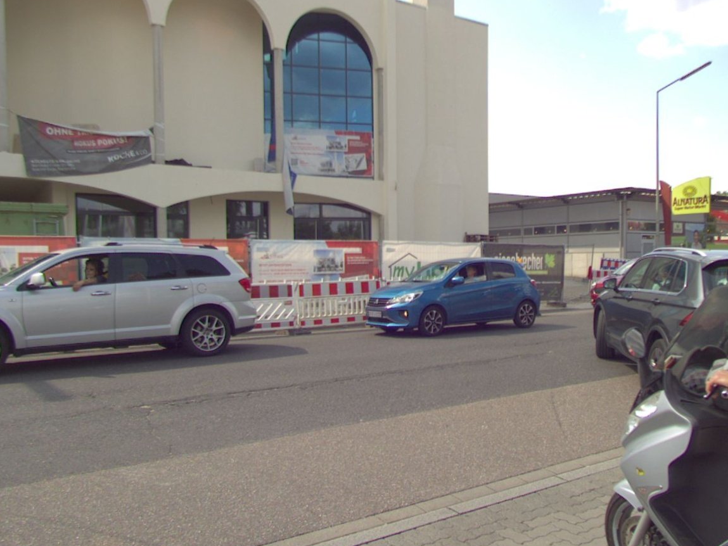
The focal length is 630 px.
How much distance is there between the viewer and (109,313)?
900 centimetres

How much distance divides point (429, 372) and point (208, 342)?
3563mm

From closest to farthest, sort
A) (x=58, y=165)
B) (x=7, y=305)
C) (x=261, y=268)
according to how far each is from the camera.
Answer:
(x=7, y=305), (x=261, y=268), (x=58, y=165)

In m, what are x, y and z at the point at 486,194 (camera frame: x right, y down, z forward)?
(5.63, -3.47, 28.46)

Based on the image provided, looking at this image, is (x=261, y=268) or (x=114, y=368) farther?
(x=261, y=268)

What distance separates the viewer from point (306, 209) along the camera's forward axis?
82.5 ft

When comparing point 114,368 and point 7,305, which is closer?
point 7,305

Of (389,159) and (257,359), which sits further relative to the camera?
(389,159)

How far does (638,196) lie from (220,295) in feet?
94.1

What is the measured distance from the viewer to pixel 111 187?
20157 mm

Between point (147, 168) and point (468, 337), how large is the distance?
13.2 meters

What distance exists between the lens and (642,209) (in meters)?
33.2

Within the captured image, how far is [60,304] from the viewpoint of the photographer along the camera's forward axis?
8681 mm

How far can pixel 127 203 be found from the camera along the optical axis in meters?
23.6

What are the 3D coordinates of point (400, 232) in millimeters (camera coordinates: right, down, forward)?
(1538, -1616, 26066)

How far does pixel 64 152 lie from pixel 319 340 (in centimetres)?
1194

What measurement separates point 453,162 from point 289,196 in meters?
8.08

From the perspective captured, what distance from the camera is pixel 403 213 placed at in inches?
1029

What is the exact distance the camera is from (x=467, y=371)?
8.26 meters

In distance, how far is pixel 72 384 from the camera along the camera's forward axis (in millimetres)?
7807

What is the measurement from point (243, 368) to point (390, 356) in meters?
2.15

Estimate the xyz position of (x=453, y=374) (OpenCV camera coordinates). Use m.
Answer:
(1.17, 1.26, 8.06)

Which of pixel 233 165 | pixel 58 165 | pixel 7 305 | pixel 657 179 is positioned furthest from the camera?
pixel 657 179
